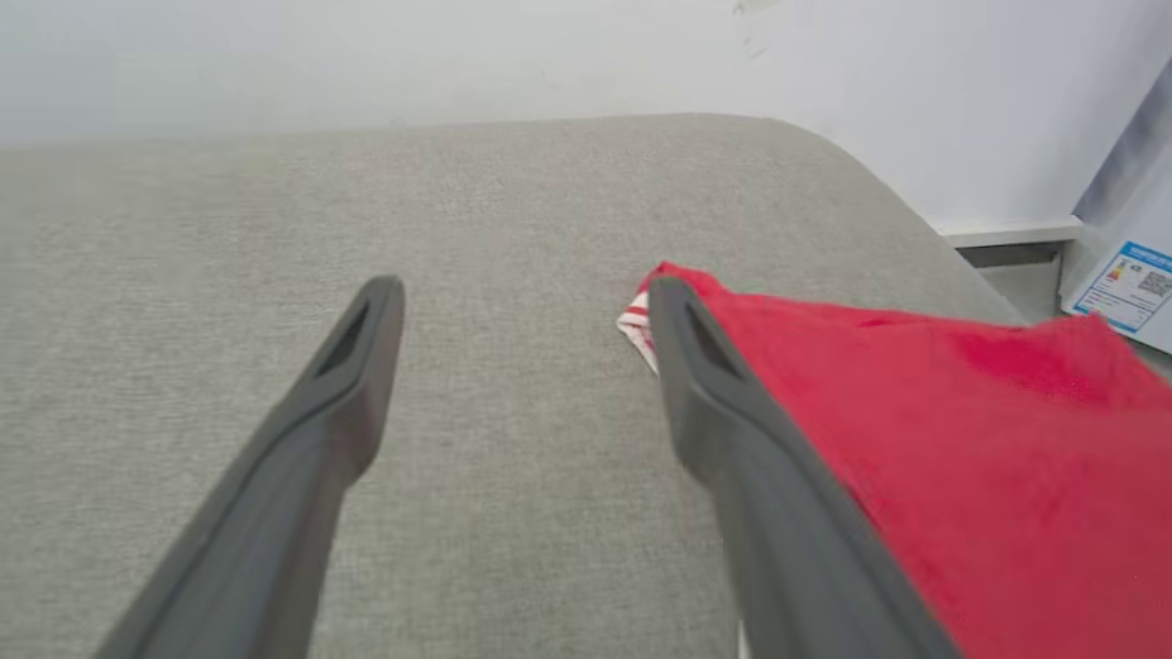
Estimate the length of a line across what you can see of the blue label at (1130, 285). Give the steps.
True span ≈ 7.9 cm
Edges: (1107, 265), (1158, 310)
Span in the image = √((1158 - 1107)² + (310 - 265)²) = 68 px
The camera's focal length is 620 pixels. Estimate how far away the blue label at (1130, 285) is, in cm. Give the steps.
Distance from the camera = focal length · true span / span in the image = 620 · 7.9 / 68 = 72.0 cm
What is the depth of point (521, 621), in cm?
17.5
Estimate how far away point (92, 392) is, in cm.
22.6
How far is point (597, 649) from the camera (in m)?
0.171
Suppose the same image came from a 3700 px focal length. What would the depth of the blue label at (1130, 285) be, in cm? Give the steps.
Distance from the camera = focal length · true span / span in the image = 3700 · 7.9 / 68 = 429.9 cm
